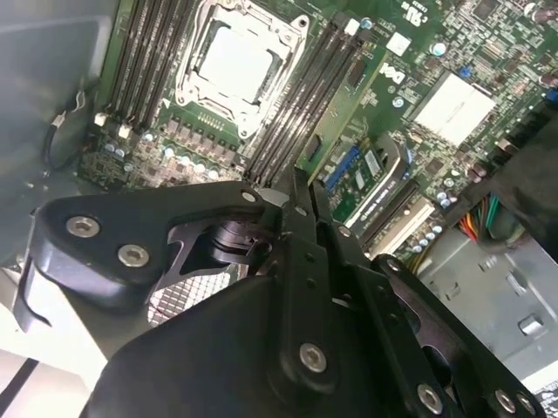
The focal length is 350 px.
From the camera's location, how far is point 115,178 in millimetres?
318

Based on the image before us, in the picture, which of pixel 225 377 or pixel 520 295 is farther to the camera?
pixel 520 295

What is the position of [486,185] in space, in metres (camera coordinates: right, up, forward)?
(0.170, 0.017, 0.280)

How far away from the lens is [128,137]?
0.909ft

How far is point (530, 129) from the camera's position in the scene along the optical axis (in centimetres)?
26.3

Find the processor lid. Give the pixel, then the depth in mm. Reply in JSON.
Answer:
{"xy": [228, 61], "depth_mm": 250}

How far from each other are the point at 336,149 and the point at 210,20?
136mm

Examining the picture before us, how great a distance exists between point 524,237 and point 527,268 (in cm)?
2.2

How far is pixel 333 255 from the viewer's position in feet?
0.39

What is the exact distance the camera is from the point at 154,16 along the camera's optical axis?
24.2cm

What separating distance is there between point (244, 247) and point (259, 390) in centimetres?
5.8

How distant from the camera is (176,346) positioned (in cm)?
6.4

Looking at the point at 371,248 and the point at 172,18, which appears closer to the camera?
the point at 172,18

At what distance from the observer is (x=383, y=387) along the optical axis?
7.1cm

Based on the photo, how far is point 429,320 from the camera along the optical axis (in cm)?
10.5

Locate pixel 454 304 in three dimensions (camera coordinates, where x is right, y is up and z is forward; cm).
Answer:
(14.5, -8.1, 28.1)

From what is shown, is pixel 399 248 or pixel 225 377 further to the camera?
pixel 399 248

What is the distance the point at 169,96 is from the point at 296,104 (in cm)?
10.1
